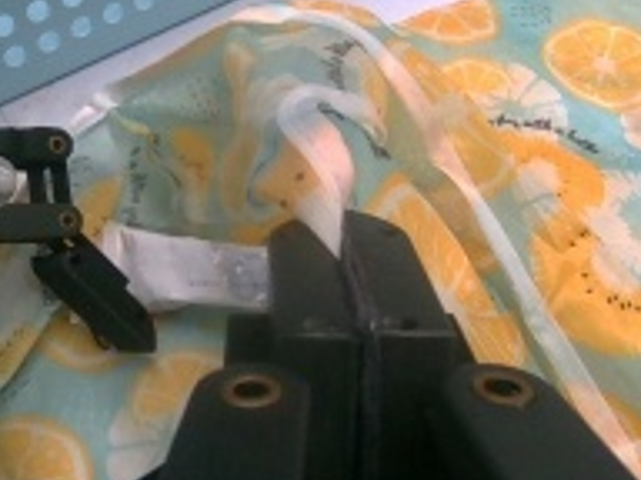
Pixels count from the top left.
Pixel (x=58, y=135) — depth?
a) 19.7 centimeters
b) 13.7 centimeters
a

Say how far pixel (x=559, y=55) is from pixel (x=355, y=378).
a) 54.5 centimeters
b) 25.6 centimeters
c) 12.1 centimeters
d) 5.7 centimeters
b

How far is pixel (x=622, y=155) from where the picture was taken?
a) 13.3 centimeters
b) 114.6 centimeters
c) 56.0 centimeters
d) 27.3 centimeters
d

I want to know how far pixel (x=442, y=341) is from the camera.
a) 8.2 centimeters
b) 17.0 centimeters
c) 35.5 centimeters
a

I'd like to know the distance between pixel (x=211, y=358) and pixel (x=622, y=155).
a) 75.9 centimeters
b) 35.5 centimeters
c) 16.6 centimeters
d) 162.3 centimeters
c

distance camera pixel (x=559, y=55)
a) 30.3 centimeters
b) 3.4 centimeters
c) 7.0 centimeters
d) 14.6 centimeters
a

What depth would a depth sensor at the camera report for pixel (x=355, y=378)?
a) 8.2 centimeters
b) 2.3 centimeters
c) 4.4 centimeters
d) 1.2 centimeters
a

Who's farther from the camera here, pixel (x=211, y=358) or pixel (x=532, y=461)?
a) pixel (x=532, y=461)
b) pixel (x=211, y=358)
b

